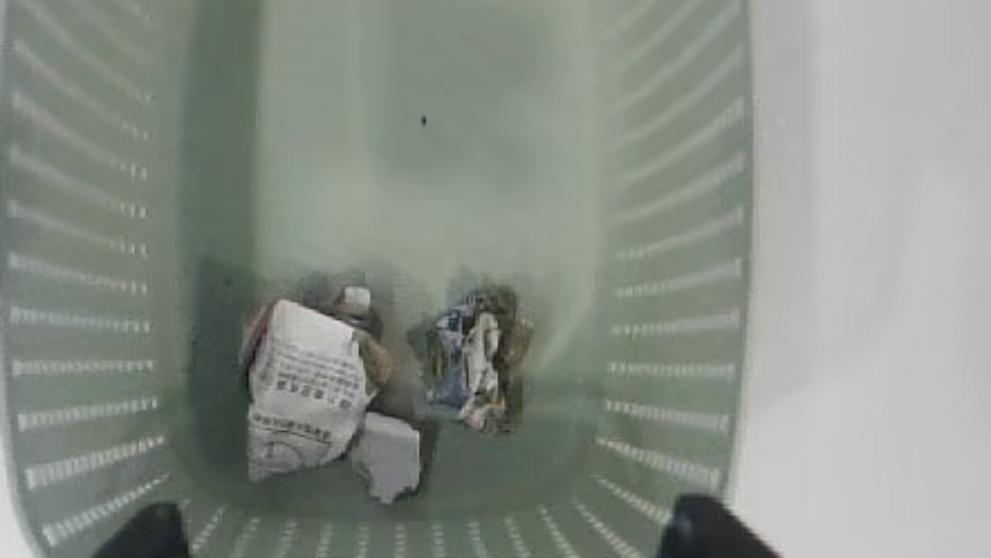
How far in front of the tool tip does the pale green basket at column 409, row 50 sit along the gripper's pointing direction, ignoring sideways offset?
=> Estimated 0.223 m.
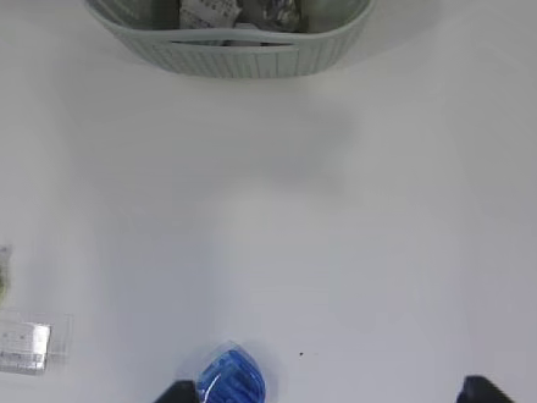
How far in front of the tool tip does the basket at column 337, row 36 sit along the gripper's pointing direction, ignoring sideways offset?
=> Estimated 0.205 m.
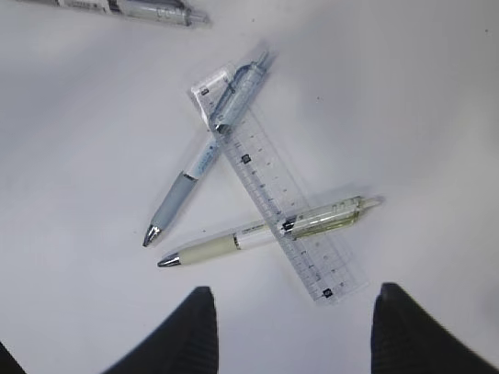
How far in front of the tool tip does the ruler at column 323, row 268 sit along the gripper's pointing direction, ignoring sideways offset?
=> Estimated 0.154 m.
